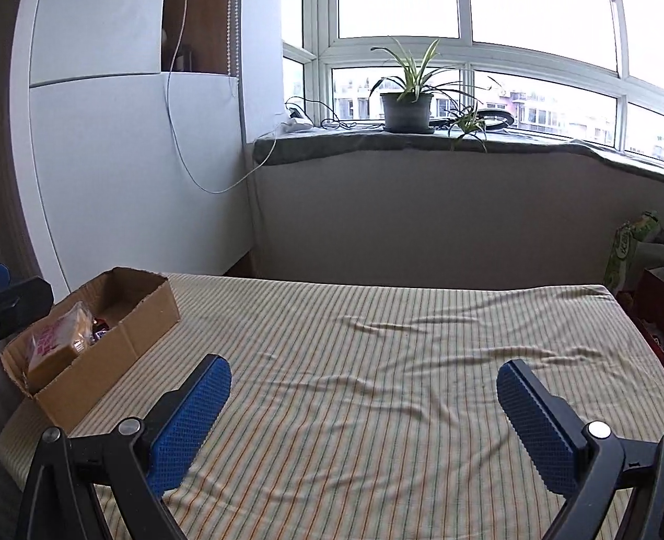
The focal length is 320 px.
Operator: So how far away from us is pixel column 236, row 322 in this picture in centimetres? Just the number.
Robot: 40.7
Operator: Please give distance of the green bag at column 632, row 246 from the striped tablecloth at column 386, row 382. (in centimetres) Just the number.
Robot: 82.1
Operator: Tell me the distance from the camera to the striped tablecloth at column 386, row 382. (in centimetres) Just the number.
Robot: 30.2
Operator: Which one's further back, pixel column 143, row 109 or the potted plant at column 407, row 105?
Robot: potted plant at column 407, row 105
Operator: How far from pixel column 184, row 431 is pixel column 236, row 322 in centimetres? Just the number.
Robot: 34.3
